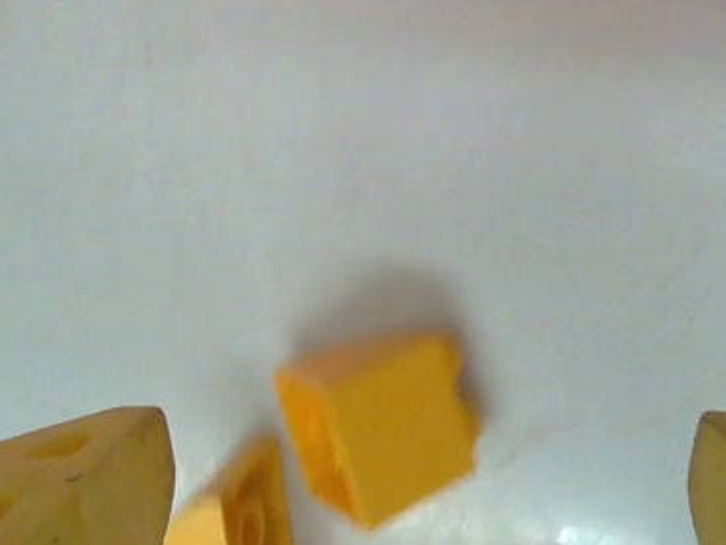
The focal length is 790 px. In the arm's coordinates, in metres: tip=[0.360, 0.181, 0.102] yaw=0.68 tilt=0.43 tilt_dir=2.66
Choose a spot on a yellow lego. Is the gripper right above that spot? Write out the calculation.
Yellow lego: at (377, 418)
Spot straight below the gripper: (496, 291)
Offset right in the image: about -0.023 m
Offset up in the image: about -0.022 m
Image right, in the arm's axes = (cos(yaw), sin(yaw)) = (cos(0.68), sin(0.68)) = (0.778, 0.629)
Image up, in the arm's axes = (-sin(yaw), cos(yaw)) = (-0.629, 0.778)
Move = offset right * image right + offset up * image up = -0.023 * (0.778, 0.629) + (-0.022) * (-0.629, 0.778) = (-0.004, -0.032) m
New position = tip + move = (0.360, 0.181) + (-0.004, -0.032) = (0.356, 0.149) m
Distance to move = sqrt((-0.004)^2 + (-0.032)^2) = 0.032 m
Lined up (within 0.02 m)? 0.032 >= 0.02, so no
